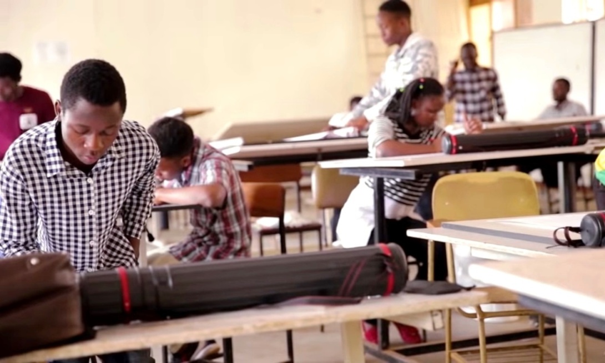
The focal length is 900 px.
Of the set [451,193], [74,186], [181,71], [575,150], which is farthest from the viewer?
[181,71]

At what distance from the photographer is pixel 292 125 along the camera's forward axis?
8.02 m

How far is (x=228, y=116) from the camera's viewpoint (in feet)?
33.1

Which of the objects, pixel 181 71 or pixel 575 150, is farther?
pixel 181 71

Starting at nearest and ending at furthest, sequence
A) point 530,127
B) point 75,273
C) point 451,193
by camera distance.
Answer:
point 75,273 < point 451,193 < point 530,127

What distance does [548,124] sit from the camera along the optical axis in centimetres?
612

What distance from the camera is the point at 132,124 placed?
2186mm

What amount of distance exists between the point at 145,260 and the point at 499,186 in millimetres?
1293

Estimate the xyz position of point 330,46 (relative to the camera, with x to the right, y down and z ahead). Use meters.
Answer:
(0.32, -1.55, 10.41)

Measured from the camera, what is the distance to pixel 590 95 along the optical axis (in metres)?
9.21

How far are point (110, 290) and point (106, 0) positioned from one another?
28.2ft

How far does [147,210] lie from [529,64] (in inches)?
326

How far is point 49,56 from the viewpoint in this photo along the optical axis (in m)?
9.33

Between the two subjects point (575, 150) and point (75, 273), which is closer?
point (75, 273)

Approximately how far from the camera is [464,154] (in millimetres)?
3723

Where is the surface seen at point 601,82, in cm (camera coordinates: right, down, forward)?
(301, -99, 908)

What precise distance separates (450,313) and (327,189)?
129 centimetres

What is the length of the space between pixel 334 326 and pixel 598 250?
9.69 feet

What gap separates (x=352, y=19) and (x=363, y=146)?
5.68 metres

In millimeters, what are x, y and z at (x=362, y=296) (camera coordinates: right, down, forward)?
(104, 198, 1561)

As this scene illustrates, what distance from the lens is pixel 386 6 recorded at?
4.71 metres

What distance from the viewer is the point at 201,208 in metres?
3.32

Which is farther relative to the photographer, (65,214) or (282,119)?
(282,119)
